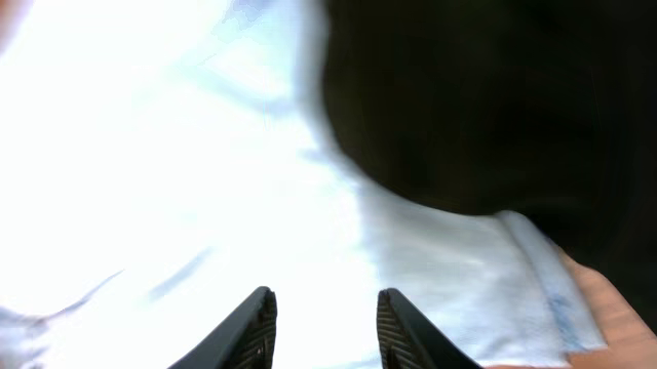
- Where does the black cloth at [489, 95] lie vertically with respect to the gripper's line of approach, according to the wrist camera? I need it in meters.
= up: 0.050
- In the approach direction, what's the distance between the fingertips and the black cloth at [489, 95]? I need it in meters. Just the number.
= 0.052
- The black cloth at [489, 95] is on the left or the right of the end effector?
= right
